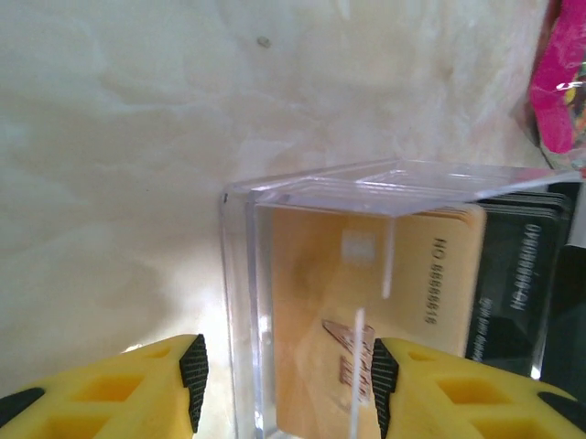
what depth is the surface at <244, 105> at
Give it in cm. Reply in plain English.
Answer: Roughly 10.5 cm from the viewpoint.
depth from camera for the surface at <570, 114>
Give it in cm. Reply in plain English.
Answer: Around 25.8 cm.
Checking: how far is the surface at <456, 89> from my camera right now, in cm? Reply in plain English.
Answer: Its depth is about 18.9 cm.
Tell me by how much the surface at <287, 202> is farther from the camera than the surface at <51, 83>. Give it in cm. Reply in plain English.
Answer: Roughly 3.4 cm.
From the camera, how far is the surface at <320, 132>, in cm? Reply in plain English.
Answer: I'd say 12.8 cm.
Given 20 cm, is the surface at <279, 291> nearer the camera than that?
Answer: Yes.
